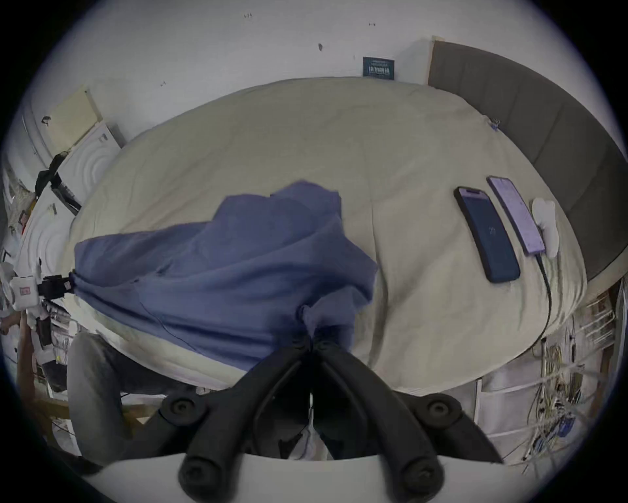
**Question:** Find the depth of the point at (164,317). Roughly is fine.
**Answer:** 17 centimeters

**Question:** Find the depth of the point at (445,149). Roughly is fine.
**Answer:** 26 centimeters

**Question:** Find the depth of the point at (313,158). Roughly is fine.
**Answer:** 26 centimeters

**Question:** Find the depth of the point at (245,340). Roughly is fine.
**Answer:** 16 centimeters

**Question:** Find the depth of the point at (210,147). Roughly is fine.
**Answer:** 33 centimeters

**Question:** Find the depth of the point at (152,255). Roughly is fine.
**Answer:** 20 centimeters

